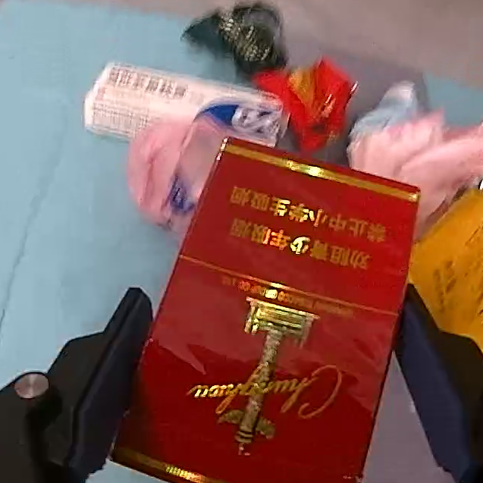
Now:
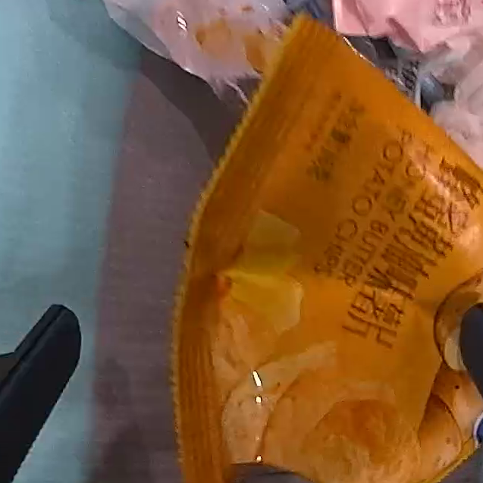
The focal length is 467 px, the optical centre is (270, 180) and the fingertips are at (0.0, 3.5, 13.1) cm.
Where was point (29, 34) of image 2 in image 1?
[164, 272]
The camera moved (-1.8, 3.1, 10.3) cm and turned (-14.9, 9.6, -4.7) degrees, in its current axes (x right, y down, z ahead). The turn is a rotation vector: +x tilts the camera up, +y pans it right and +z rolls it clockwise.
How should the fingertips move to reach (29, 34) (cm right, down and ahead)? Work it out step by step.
Match in image 1: (164, 272)
Lens distortion: too large to triangulate
Depth ≈ 14.5 cm
Right of the camera ≈ -8.6 cm
Down from the camera ≈ -5.2 cm
From the fingertips = (right, down, depth) - fingertips = (-8.6, -5.2, 14.5) - (0.0, 3.5, 13.1) = (-8.6, -8.7, 1.4) cm
Is that point where the fingertips would close? no
